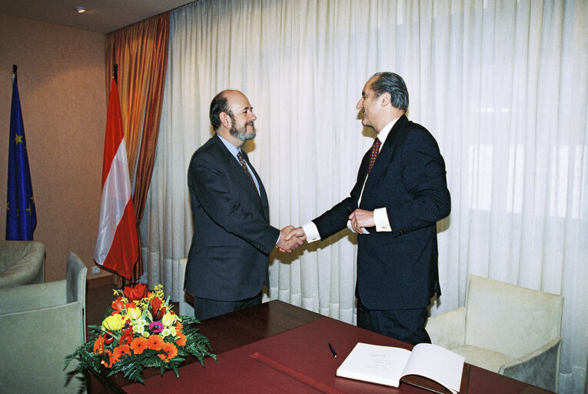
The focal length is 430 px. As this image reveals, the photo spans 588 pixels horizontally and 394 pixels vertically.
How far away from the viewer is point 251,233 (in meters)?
2.48

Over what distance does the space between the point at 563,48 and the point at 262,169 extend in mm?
2599

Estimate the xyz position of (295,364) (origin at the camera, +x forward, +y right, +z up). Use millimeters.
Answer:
(1482, 5, -576)

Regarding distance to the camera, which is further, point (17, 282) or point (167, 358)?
point (17, 282)

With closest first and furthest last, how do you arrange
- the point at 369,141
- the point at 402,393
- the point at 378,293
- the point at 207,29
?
the point at 402,393
the point at 378,293
the point at 369,141
the point at 207,29

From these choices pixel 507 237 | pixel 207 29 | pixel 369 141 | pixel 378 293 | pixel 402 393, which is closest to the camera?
pixel 402 393

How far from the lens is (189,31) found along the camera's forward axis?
193 inches

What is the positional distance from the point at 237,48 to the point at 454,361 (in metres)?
3.76

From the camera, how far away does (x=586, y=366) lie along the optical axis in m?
2.48

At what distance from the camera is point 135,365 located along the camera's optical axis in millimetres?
1399

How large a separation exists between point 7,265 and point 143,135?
7.34 ft

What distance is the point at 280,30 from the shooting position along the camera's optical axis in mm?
3963

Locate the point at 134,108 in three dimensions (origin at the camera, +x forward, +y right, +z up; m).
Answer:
(5.41, -2.00, 1.11)

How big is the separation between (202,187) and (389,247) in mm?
1115

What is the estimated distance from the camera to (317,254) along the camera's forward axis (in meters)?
3.74

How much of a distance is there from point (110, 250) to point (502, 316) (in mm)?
4154

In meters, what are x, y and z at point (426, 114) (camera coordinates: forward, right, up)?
(3.07, 0.95, 0.59)

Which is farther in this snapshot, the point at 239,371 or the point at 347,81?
the point at 347,81

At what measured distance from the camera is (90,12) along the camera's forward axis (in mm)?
4891

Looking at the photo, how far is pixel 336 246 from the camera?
11.8 feet

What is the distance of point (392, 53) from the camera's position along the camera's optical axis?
3.21 m

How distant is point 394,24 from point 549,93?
3.95 ft

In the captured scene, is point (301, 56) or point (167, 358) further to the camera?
point (301, 56)
